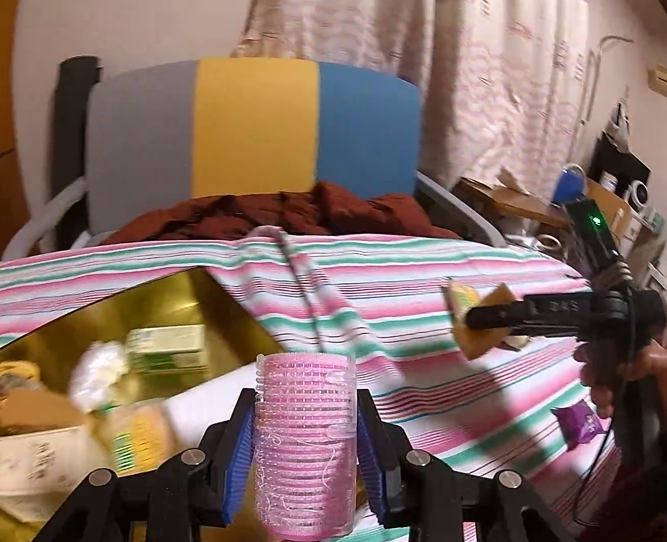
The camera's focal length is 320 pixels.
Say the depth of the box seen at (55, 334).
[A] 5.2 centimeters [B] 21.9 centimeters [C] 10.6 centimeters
[B]
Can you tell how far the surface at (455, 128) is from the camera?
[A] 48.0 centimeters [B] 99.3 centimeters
[B]
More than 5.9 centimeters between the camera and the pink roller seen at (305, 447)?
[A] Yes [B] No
[A]
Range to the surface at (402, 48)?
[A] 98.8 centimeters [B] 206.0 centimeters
[A]
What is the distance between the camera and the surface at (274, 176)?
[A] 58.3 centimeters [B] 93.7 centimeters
[B]
